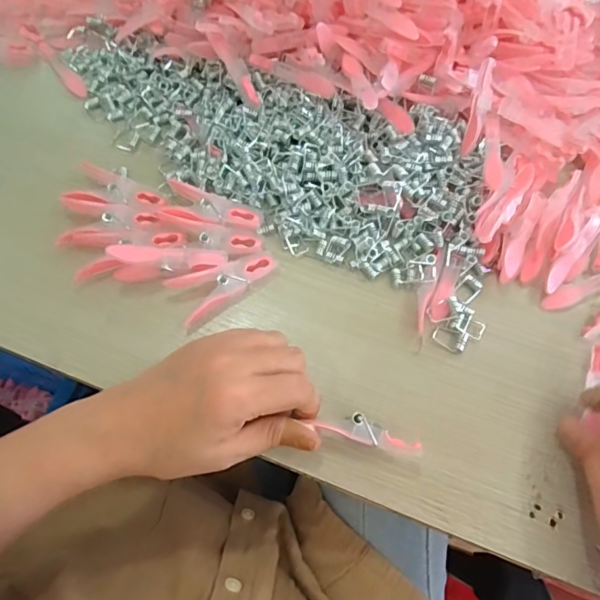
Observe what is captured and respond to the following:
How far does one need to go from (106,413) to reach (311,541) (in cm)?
19.6

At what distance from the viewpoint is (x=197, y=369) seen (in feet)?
0.851

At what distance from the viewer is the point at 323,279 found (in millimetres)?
347

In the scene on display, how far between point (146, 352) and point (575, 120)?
0.393m

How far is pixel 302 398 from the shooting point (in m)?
0.258

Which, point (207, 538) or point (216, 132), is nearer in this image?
point (207, 538)

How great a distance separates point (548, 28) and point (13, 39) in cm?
46.2

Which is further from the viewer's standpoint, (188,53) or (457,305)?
(188,53)

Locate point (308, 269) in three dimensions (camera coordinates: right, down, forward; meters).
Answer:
(0.007, -0.022, 0.348)

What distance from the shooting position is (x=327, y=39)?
37.2 cm

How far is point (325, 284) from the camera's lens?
1.134ft

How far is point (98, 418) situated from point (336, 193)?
0.226m

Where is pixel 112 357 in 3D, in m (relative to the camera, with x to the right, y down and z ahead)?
(-0.124, 0.038, 0.312)

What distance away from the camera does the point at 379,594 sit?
0.329m

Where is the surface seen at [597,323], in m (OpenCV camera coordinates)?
(0.209, 0.016, 0.332)

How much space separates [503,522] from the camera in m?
0.276

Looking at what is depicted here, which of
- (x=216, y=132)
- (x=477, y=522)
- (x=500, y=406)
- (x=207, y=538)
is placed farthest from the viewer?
(x=216, y=132)

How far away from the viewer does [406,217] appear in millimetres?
361

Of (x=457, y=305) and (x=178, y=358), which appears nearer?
(x=178, y=358)

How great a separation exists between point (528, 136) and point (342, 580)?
36.3 cm

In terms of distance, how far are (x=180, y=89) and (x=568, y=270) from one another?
1.134 feet

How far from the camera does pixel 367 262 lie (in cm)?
34.5

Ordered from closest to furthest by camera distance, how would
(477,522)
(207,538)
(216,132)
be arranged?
(477,522) < (207,538) < (216,132)
